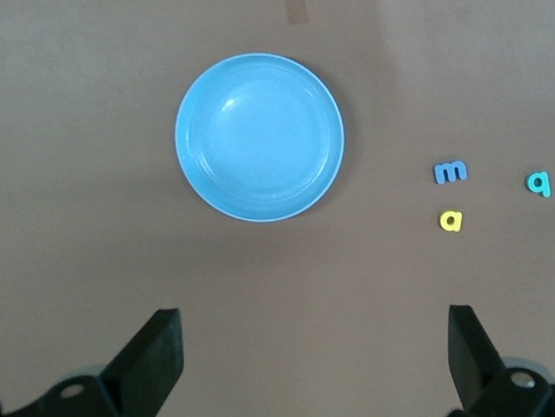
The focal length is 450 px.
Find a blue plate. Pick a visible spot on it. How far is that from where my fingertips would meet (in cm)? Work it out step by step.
Where the fingertips would meet: at (317, 315), depth ≈ 16.4 cm
Blue plate: at (261, 131), depth ≈ 54.4 cm
Ahead = object depth - fingertip depth = 54.4 - 16.4 = 38.0 cm
Right of the fingertips ≈ -9.1 cm
Down from the fingertips ≈ -7.9 cm
Distance = √(ahead² + right² + down²) = √(38.0² + (-9.1)² + (-7.9)²) = 39.9 cm
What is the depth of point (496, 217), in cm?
55.6
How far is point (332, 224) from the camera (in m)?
0.562
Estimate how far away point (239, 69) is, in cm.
52.8
